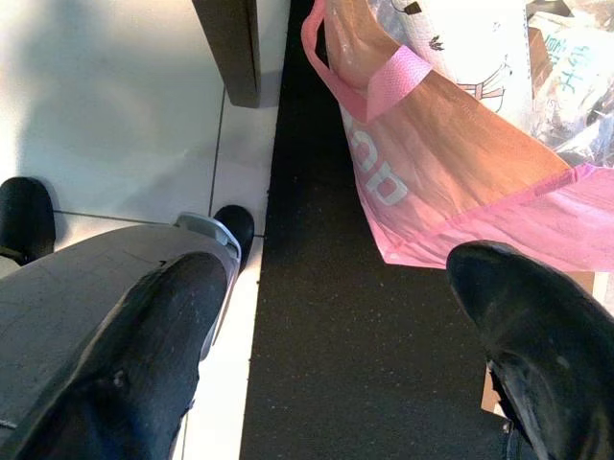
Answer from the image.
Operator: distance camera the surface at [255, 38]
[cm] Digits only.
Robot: 37.0
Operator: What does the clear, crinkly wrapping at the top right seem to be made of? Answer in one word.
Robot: Plastic
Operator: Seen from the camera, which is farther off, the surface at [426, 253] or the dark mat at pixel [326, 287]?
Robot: dark mat at pixel [326, 287]
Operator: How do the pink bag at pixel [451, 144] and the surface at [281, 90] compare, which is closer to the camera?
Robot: pink bag at pixel [451, 144]
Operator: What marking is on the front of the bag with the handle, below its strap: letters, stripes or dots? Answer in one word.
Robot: Letters
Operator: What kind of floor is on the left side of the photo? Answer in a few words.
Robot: A pale tiled floor
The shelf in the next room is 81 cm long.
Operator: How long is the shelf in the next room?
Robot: The shelf in the next room is 81 cm long.
